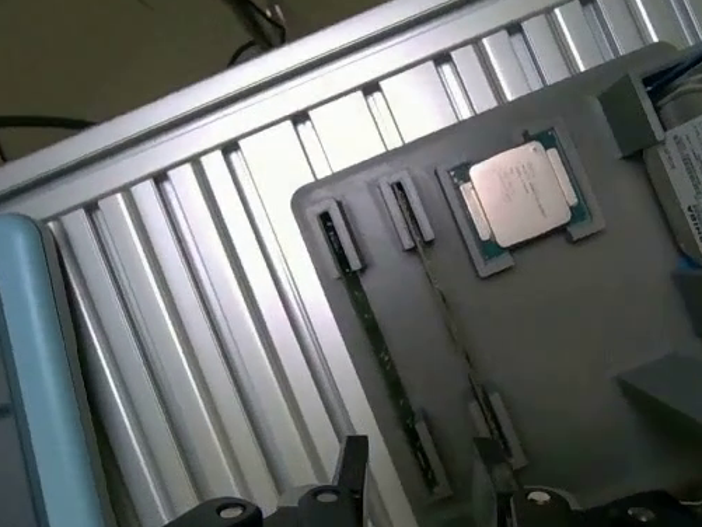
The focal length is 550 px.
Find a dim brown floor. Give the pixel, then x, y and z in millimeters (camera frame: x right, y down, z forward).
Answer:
(69, 28), at (-588, -491, 1154)

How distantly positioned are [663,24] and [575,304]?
0.15m

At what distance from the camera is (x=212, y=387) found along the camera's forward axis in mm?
282

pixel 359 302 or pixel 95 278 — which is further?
pixel 95 278

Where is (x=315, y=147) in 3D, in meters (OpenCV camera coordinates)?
(-0.018, -0.059, 0.283)

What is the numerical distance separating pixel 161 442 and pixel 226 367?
50mm

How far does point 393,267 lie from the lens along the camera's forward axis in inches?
10.70

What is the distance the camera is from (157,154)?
285mm

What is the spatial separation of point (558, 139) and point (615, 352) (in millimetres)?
107

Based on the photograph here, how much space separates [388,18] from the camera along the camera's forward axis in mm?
276

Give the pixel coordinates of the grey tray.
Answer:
(562,338)

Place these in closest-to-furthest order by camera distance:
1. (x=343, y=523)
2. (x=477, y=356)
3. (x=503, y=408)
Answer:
(x=343, y=523)
(x=503, y=408)
(x=477, y=356)

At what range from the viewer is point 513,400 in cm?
26.8

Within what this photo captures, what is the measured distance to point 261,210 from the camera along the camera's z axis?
282 mm

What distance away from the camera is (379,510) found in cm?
27.9

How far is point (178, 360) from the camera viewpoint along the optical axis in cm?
28.3

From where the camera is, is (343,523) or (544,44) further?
(544,44)

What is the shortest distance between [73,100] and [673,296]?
1201 millimetres

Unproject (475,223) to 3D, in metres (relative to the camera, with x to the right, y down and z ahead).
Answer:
(0.059, -0.019, 0.258)

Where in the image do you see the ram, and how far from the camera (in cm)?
(373,338), 26.3 cm
